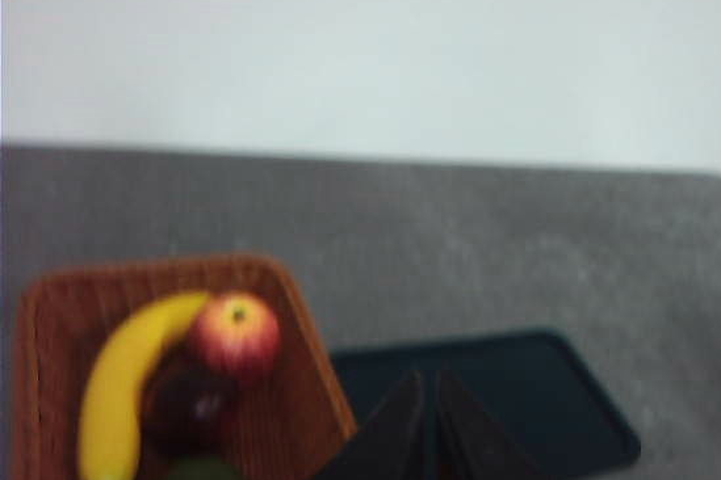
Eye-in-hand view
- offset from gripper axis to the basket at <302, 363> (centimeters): left: 9.8, then down: 17.5
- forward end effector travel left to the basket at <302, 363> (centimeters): 29.1
